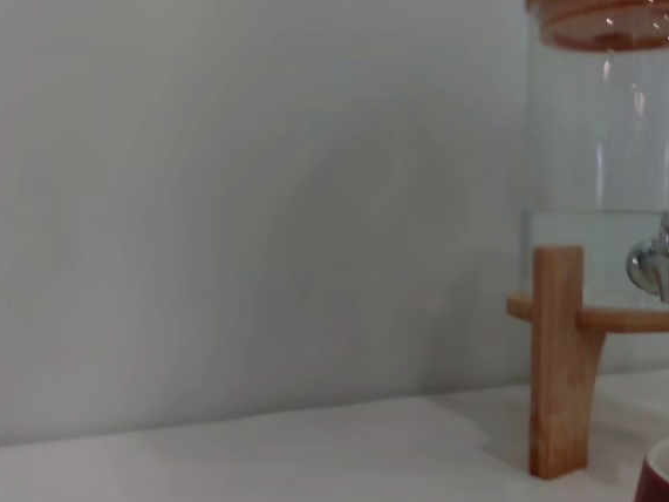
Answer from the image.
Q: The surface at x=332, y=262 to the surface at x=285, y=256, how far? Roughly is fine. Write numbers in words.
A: Four centimetres.
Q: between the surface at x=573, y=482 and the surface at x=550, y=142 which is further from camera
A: The surface at x=550, y=142.
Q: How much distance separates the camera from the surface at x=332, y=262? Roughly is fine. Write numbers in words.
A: Fifty-eight centimetres.
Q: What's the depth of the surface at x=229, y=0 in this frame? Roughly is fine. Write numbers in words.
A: Fifty-three centimetres.
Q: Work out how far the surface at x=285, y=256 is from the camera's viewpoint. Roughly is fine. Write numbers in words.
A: Fifty-six centimetres.
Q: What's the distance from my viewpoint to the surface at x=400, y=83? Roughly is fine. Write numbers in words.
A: Fifty-nine centimetres.
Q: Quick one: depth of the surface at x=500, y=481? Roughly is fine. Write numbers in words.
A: Forty-two centimetres.
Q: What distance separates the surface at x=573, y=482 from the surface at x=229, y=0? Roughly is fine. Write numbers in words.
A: Forty centimetres.
